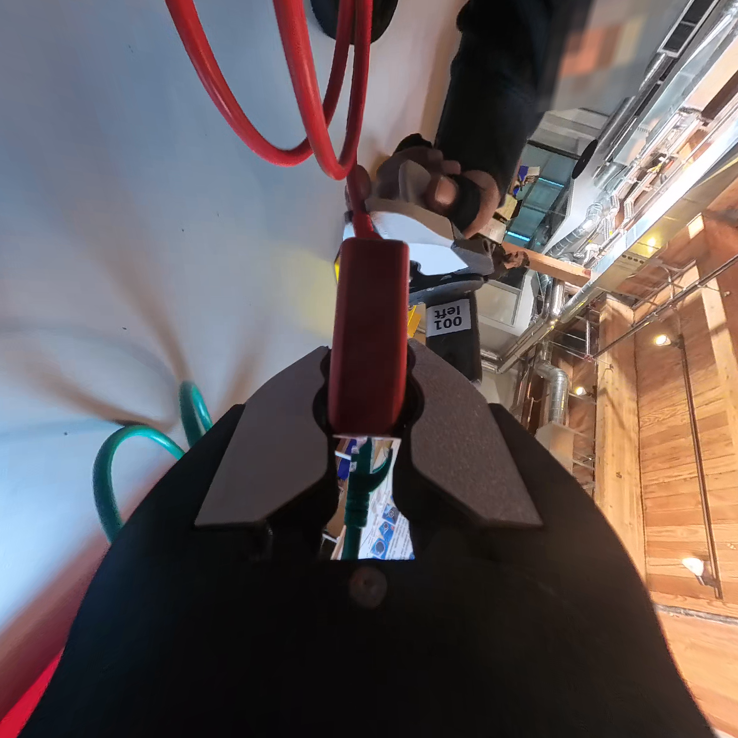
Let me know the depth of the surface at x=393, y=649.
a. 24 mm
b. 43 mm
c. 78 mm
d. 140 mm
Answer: b.
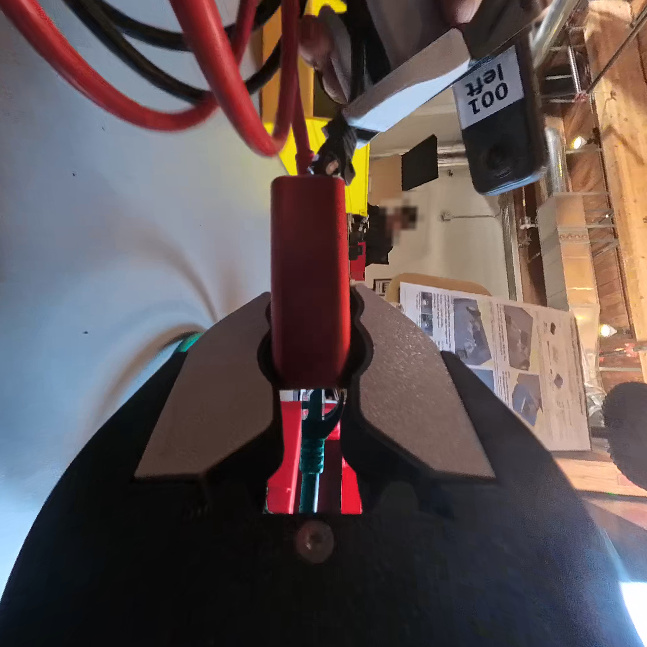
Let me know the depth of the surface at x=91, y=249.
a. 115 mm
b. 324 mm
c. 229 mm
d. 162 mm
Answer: a.
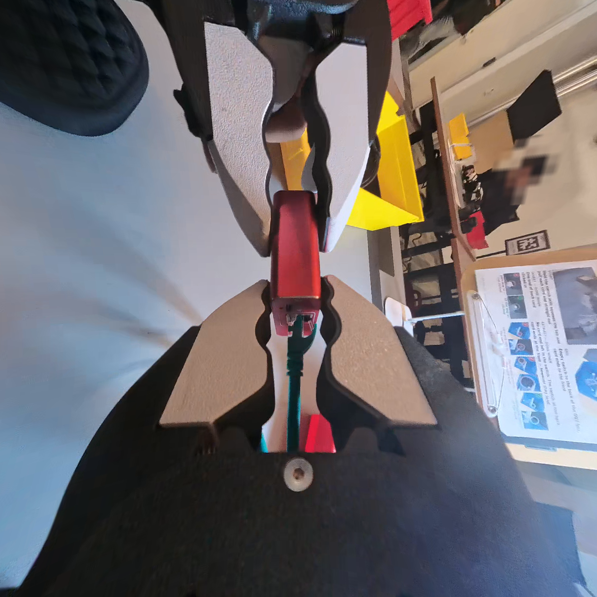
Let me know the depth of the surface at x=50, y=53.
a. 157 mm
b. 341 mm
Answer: a.
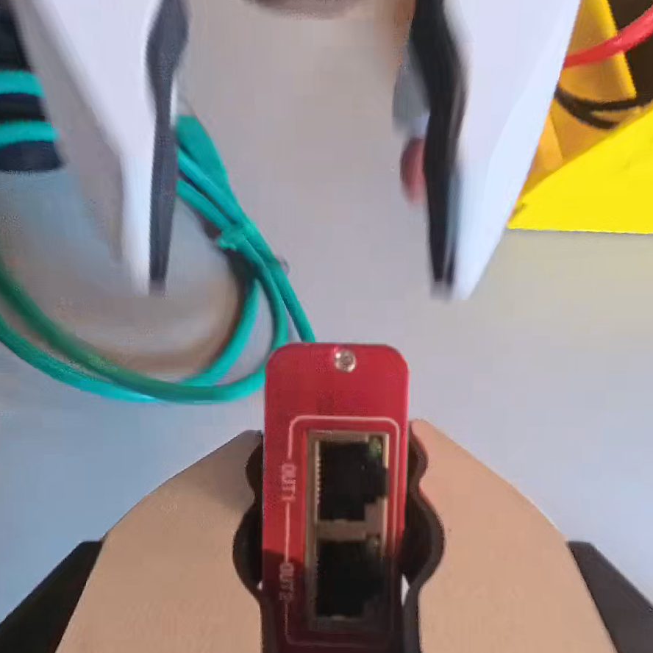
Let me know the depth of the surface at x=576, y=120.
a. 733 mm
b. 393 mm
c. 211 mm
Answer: b.
